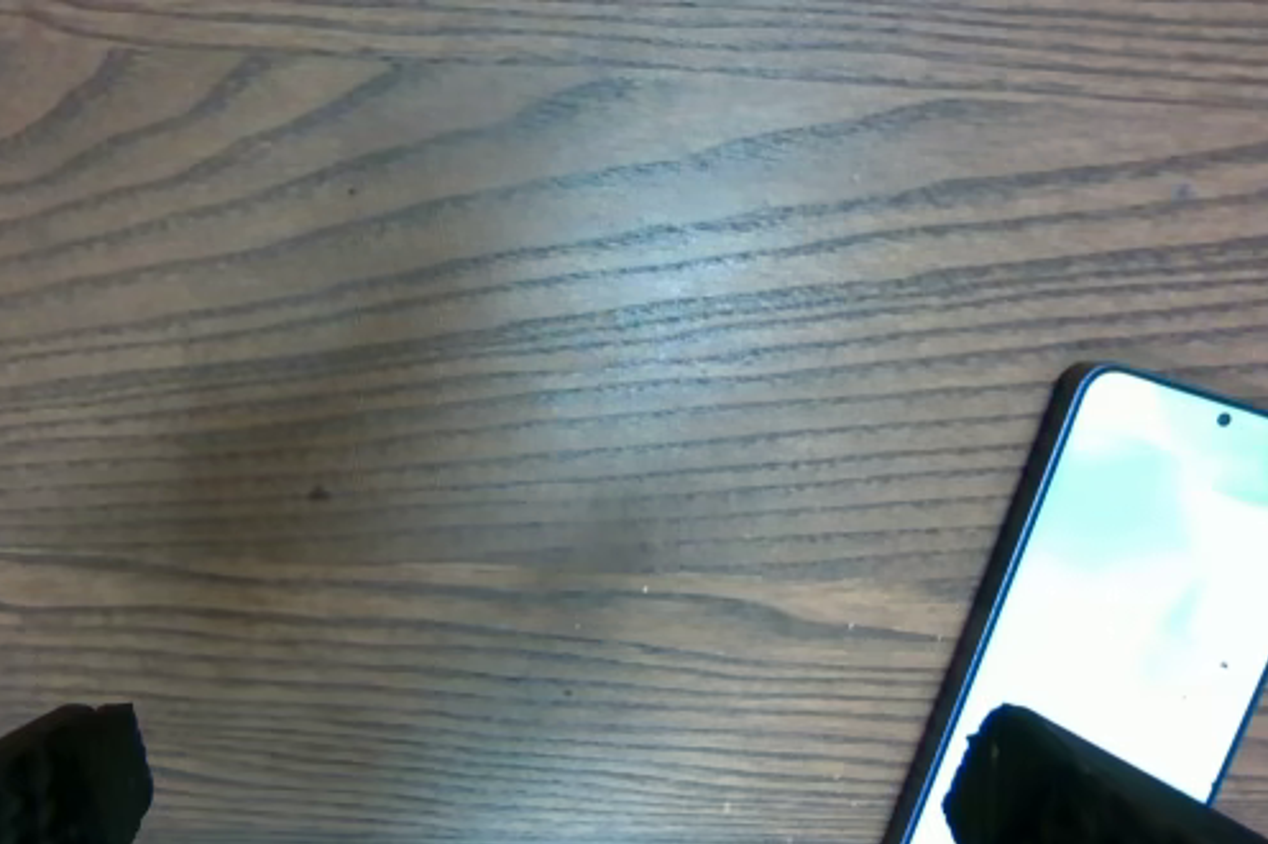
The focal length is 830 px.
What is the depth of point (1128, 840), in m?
0.071
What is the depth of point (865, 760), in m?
0.219
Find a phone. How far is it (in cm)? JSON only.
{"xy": [1161, 546], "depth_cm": 20.5}
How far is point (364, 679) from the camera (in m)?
0.211
